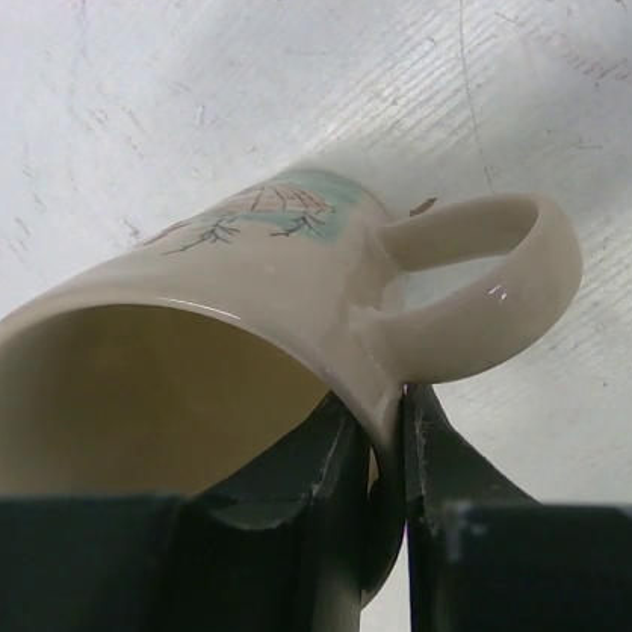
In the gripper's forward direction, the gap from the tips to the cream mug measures 1.9 centimeters.
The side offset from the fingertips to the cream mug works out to 7.1 centimeters left.
